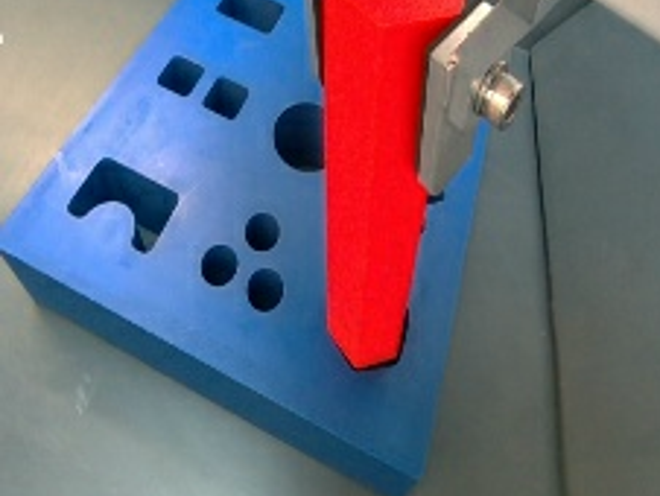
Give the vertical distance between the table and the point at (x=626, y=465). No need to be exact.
3 centimetres
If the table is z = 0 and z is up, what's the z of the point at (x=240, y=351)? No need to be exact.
5 centimetres
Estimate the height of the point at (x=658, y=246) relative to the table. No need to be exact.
6 centimetres
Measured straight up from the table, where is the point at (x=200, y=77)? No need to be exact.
4 centimetres
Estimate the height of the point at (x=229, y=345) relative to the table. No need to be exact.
5 centimetres
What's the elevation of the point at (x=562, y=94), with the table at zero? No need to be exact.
2 centimetres
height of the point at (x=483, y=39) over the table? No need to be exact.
20 centimetres
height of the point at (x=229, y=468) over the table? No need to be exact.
0 centimetres
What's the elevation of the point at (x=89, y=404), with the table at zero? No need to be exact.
0 centimetres
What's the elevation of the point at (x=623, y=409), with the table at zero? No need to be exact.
3 centimetres
